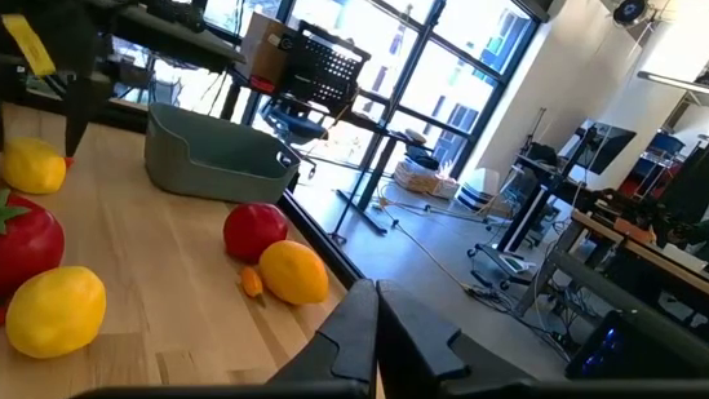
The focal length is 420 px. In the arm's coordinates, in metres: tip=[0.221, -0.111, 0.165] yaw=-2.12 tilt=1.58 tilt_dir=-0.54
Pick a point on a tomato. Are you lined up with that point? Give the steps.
Tomato: pixel (0, 236)
Going straight down, the gripper lands: below the image
Offset right in the image: about -0.186 m
Offset up in the image: about 0.139 m
Image right, in the arm's axes = (cos(yaw), sin(yaw)) = (cos(-2.12), sin(-2.12)) = (-0.522, -0.853)
Image up, in the arm's axes = (-sin(yaw), cos(yaw)) = (0.853, -0.522)
Move = offset right * image right + offset up * image up = -0.186 * (-0.522, -0.853) + 0.139 * (0.853, -0.522) = (0.216, 0.086) m
Target = tip + move = (0.221, -0.111) + (0.216, 0.086) = (0.437, -0.025) m
Length of the move = sqrt(0.216^2 + 0.086^2) = 0.232 m
Lined up (within 0.02 m)? 0.232 >= 0.02, so no
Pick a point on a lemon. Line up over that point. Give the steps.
Lemon: pixel (57, 304)
Going straight down, the gripper lands: below the image
Offset right in the image: about -0.134 m
Offset up in the image: about 0.115 m
Image right, in the arm's axes = (cos(yaw), sin(yaw)) = (cos(-2.12), sin(-2.12)) = (-0.522, -0.853)
Image up, in the arm's axes = (-sin(yaw), cos(yaw)) = (0.853, -0.522)
Move = offset right * image right + offset up * image up = -0.134 * (-0.522, -0.853) + 0.115 * (0.853, -0.522) = (0.168, 0.054) m
Target = tip + move = (0.221, -0.111) + (0.168, 0.054) = (0.389, -0.057) m
Length of the move = sqrt(0.168^2 + 0.054^2) = 0.176 m
Lined up already (within 0.02 m)? 0.176 >= 0.02, so no
